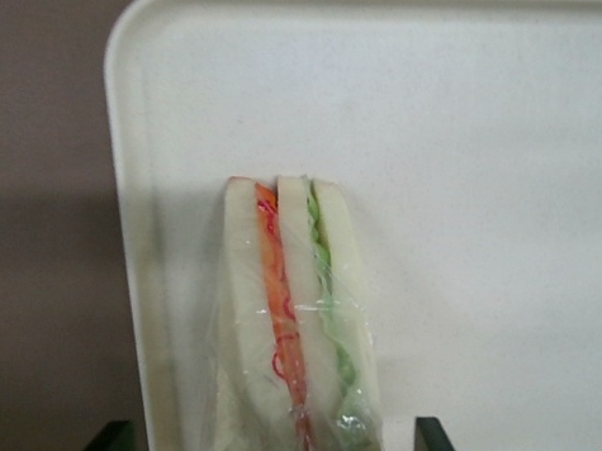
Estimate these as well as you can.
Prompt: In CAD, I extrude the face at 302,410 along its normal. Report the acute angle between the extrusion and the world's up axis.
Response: 40°

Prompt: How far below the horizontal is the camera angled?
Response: 82°

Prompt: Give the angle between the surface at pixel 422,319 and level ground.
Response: 0°

